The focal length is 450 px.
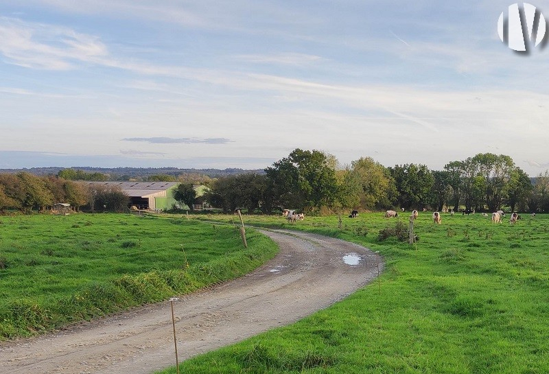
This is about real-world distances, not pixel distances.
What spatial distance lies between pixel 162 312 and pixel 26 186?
209ft

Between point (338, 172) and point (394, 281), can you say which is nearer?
point (394, 281)

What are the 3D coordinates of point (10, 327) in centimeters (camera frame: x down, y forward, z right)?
(315, 1004, -591)

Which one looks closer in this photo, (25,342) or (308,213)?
(25,342)

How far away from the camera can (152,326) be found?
35.1 feet

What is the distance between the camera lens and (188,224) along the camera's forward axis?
4638 cm

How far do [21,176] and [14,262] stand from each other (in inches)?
2203

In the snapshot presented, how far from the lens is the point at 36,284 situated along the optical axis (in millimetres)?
15039

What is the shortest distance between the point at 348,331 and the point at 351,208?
63.0 meters

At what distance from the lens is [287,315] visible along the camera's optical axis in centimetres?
1150

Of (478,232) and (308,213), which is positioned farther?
(308,213)

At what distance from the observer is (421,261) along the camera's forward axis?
63.3 ft

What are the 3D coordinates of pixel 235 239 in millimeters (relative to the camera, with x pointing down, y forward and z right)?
(3442, 29562, -2604)

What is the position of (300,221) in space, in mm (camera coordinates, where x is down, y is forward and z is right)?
(3723, 47656, 2738)

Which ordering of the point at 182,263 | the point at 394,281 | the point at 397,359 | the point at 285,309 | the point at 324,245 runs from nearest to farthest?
the point at 397,359
the point at 285,309
the point at 394,281
the point at 182,263
the point at 324,245

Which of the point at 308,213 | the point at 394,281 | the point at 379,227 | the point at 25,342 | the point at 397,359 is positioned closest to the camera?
the point at 397,359

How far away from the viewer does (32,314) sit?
34.9 ft

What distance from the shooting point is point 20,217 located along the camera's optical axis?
56.7m

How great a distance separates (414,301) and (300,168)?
2092 inches

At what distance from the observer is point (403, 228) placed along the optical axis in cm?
2783

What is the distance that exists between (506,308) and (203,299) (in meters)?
8.31

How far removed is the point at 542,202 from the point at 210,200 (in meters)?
54.5

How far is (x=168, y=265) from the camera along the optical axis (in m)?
19.3
